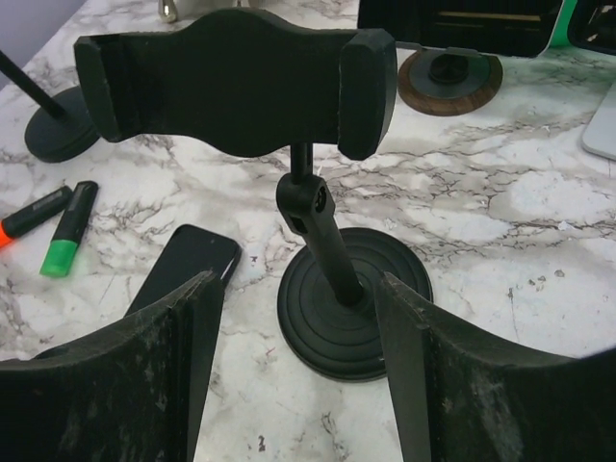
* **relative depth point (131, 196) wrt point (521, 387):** 33.9 cm
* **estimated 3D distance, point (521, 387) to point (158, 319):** 8.2 cm
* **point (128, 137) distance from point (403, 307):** 9.0 cm
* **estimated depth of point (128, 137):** 10.4 cm
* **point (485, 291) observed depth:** 26.0 cm
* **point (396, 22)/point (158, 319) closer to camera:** Point (158, 319)
